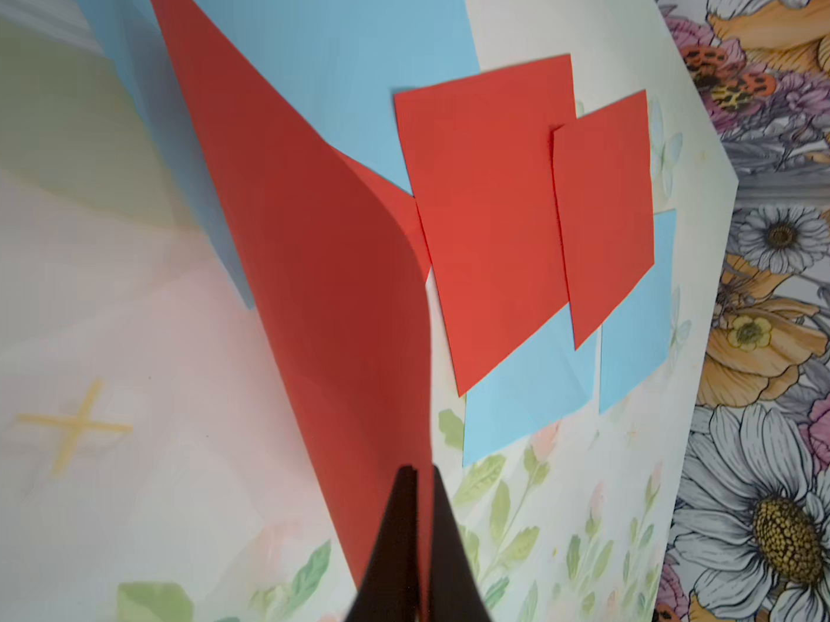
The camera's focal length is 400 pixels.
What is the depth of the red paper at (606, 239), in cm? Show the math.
Actual span ≈ 18.3 cm
Edge pixels: (599, 110), (610, 312)
Apparent span = √((610 - 599)² + (312 - 110)²) = 202 px
Depth = focal length · actual span / apparent span = 400 · 18.3 / 202 = 36.2 cm
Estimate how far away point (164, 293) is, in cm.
15.3
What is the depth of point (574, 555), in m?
0.408
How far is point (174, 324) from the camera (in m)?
0.157
